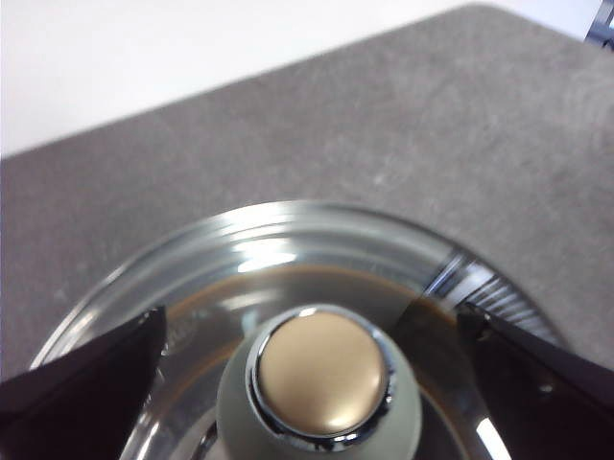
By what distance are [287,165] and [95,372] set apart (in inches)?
16.75

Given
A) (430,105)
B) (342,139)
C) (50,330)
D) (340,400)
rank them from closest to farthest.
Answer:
(340,400) < (50,330) < (342,139) < (430,105)

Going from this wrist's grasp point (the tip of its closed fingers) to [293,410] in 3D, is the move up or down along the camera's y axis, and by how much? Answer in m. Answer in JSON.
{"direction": "down", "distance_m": 0.027}

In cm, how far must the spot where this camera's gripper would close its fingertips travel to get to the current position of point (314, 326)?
1.7

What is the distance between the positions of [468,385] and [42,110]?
1.740ft

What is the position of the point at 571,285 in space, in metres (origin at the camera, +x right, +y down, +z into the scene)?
(0.236, 0.050, 0.401)

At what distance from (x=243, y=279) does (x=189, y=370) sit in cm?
5.5

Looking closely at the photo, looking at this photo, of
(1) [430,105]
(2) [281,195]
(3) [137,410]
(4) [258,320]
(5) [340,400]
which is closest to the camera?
(3) [137,410]

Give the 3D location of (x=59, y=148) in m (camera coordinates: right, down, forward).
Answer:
(-0.303, -0.099, 0.523)

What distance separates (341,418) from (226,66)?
0.585 m

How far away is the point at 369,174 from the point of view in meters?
0.499

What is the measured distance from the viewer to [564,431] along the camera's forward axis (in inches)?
3.44

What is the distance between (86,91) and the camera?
523 mm

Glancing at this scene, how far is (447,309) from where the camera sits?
23.3 cm

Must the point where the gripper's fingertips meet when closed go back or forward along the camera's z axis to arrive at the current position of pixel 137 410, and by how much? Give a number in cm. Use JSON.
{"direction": "back", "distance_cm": 2.0}

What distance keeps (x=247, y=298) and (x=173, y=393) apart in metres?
0.061

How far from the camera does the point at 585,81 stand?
65.5 cm

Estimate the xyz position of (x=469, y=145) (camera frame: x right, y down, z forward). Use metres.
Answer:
(0.193, -0.106, 0.542)

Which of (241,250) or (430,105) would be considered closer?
(241,250)

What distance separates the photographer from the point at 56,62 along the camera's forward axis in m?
0.482

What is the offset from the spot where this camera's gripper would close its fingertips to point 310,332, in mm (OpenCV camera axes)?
(-1, 8, 15)

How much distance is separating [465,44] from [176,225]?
1.907ft

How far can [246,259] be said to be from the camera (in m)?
0.246

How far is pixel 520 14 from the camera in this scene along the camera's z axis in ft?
2.695

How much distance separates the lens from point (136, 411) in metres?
0.112

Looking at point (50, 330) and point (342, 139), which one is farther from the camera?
point (342, 139)

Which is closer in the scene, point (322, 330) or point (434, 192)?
point (322, 330)
